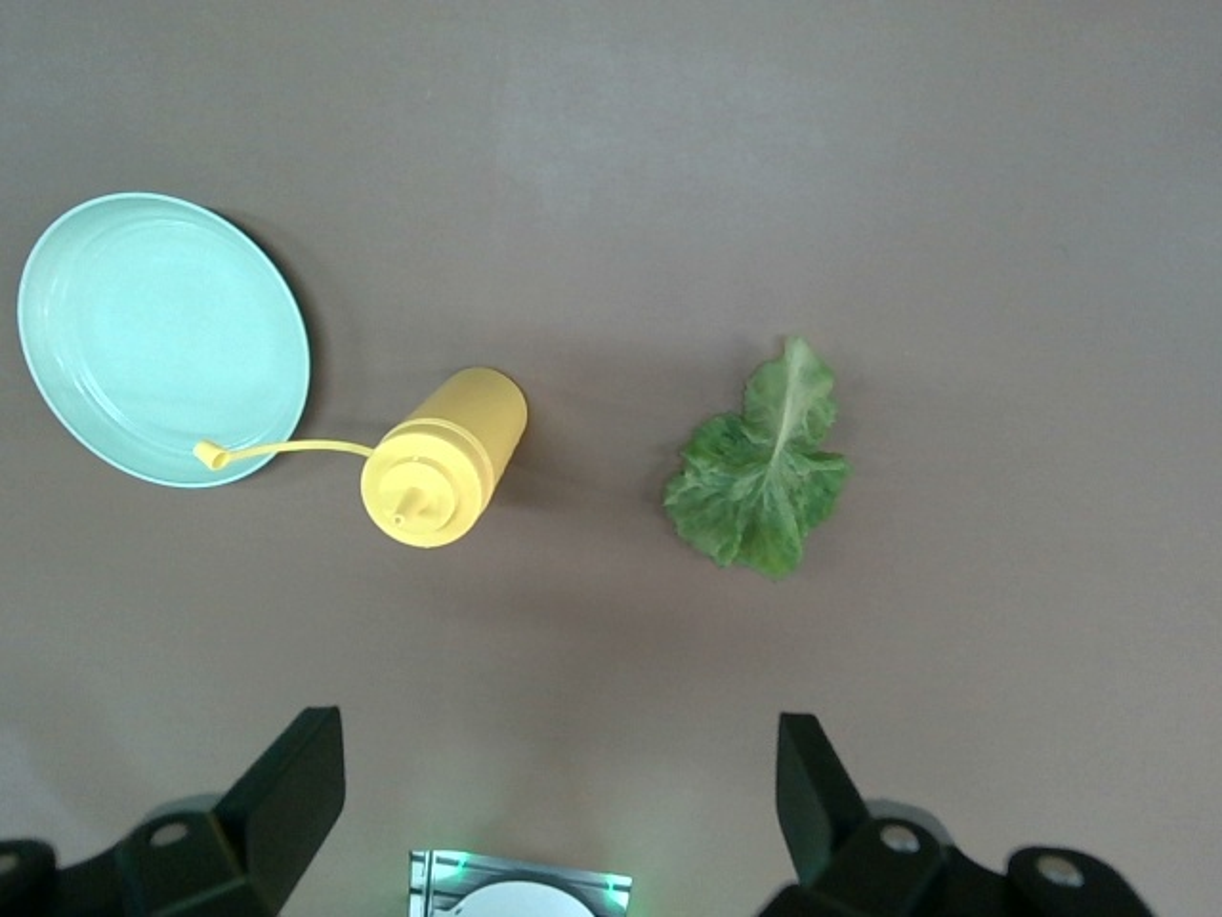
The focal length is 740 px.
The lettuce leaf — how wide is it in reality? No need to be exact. 11 cm.
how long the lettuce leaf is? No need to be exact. 16 cm.
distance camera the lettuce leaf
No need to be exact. 51 cm.
